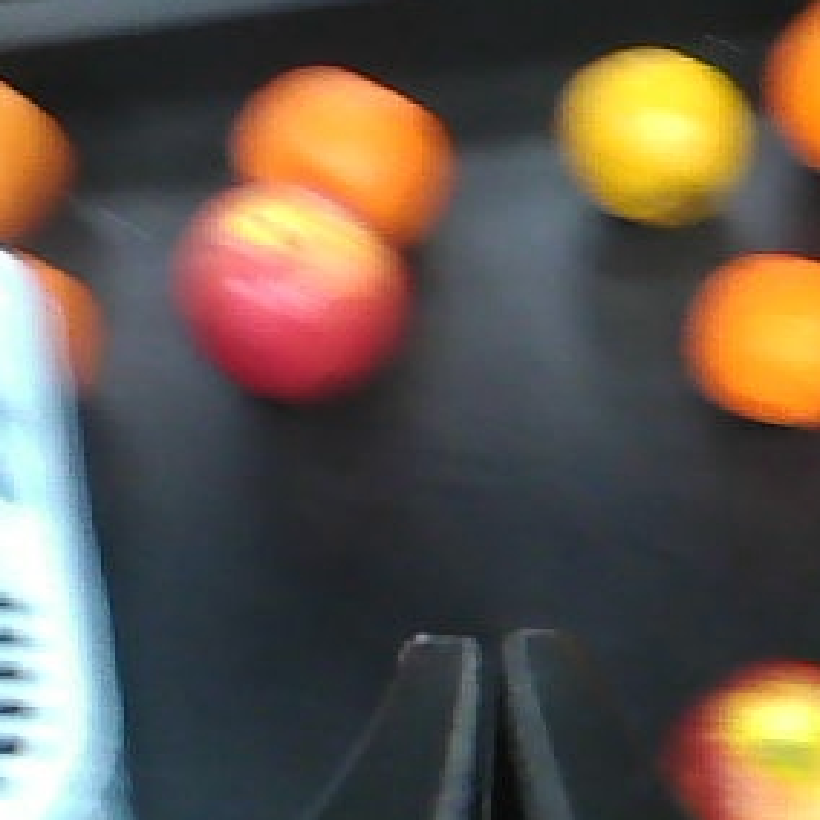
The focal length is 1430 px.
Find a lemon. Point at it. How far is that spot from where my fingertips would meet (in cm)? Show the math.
Where the fingertips would meet: pixel (483, 753), depth ≈ 12.0 cm
Lemon: pixel (653, 128), depth ≈ 66.9 cm
Forward = object depth − fingertip depth = 66.9 − 12.0 = 54.9 cm
Right of the fingertips ≈ 8.0 cm
Down from the fingertips ≈ -15.5 cm
Straight-line distance = √(forward² + right² + down²) = √(54.9² + 8.0² + (-15.5)²) = 57.6 cm
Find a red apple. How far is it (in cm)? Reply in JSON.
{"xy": [795, 763], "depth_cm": 43.6}
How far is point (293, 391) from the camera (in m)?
0.636
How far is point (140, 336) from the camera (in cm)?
71.7
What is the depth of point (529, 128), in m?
0.794
